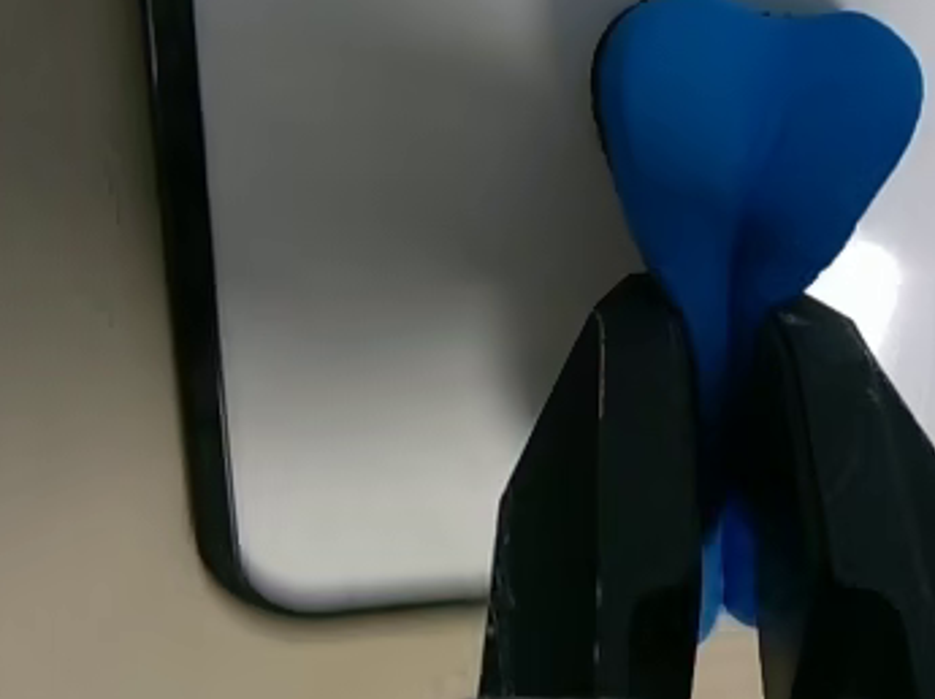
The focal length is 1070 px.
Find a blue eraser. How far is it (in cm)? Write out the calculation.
Position in the image: (757, 150)
Edges: (599, 125), (827, 261)
Size in pixels = sqrt((827 - 599)^2 + (261 - 125)^2) = 265 px
Actual size ≈ 2.8 cm
Distance = focal length * actual size / size in pixels = 1070 * 2.8 / 265 = 11.3 cm
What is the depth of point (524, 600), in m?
0.077
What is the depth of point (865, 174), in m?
0.113
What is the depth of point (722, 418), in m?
0.112
